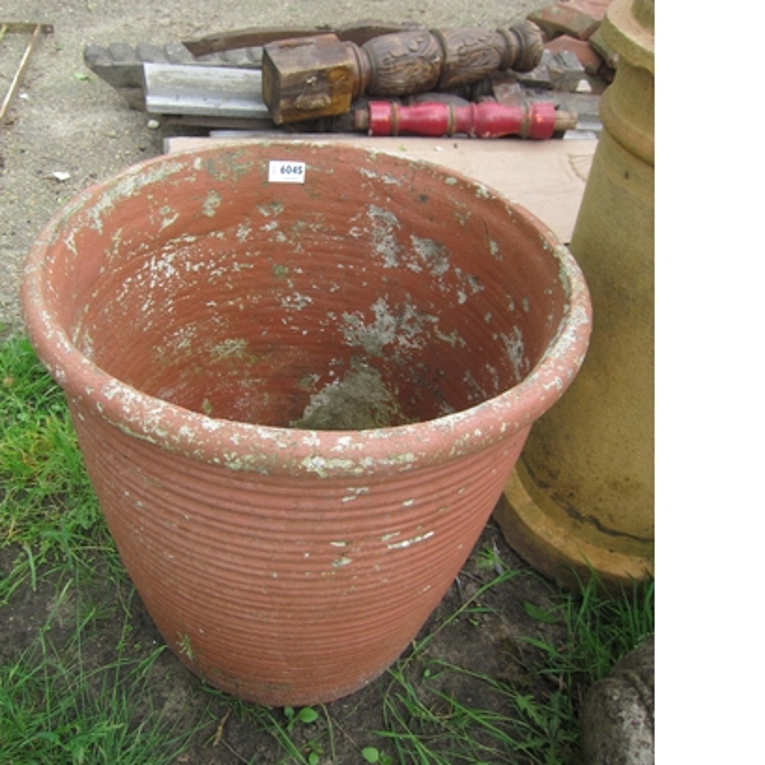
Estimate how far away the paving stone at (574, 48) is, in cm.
409.0
